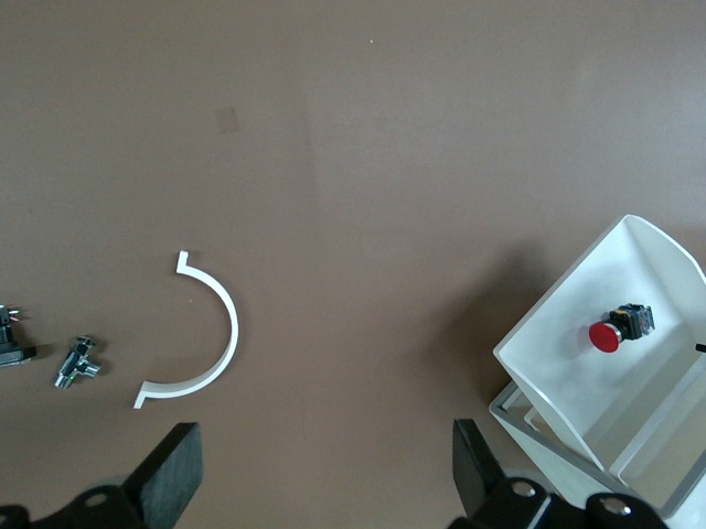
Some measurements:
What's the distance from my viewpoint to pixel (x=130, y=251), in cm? 50 cm
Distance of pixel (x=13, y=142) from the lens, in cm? 46 cm
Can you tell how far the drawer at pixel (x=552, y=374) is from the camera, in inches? 21 in
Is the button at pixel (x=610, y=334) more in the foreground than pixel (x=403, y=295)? yep
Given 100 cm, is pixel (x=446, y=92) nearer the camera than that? yep
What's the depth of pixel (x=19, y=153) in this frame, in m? 0.46 m
